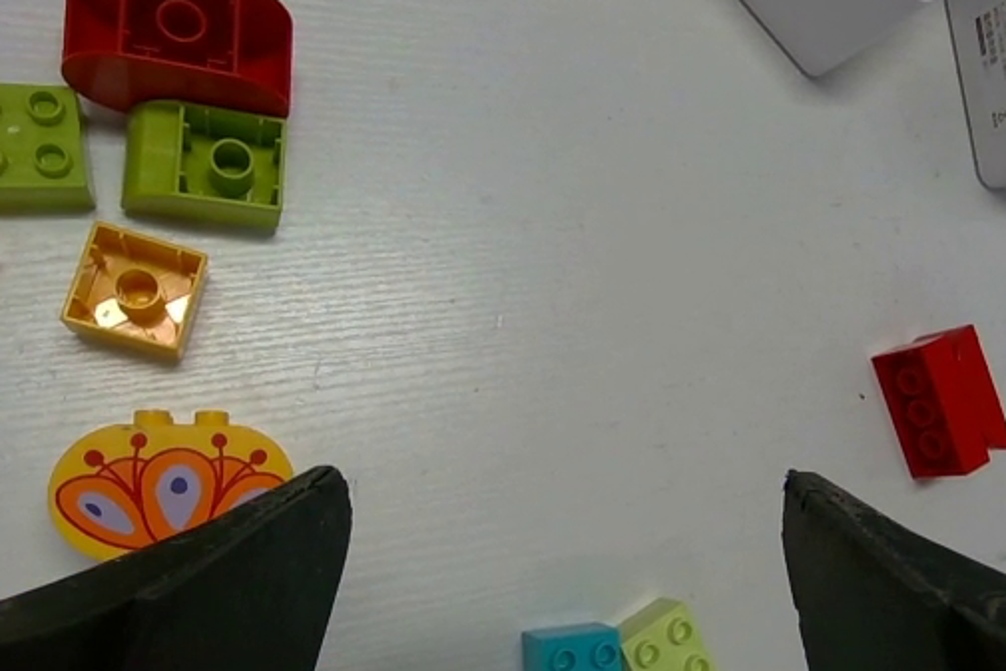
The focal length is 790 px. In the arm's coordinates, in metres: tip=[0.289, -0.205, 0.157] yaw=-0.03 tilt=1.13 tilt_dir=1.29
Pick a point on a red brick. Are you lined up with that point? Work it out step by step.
Red brick: pixel (941, 403)
Going straight down, the gripper lands at: (391, 513)
Offset right in the image ≈ 0.239 m
Offset up in the image ≈ 0.052 m
Image right, in the arm's axes = (cos(yaw), sin(yaw)) = (cos(-0.03), sin(-0.03)) = (1.000, -0.030)
Image up, in the arm's axes = (-sin(yaw), cos(yaw)) = (0.030, 1.000)
Move = offset right · image right + offset up · image up = 0.239 · (1.000, -0.030) + 0.052 · (0.030, 1.000) = (0.241, 0.045) m
Goal = tip + move = (0.289, -0.205) + (0.241, 0.045) = (0.530, -0.160) m
Distance to move = √(0.241² + 0.045²) = 0.245 m
Lined up (within 0.02 m)? 0.245 ≥ 0.02, so no
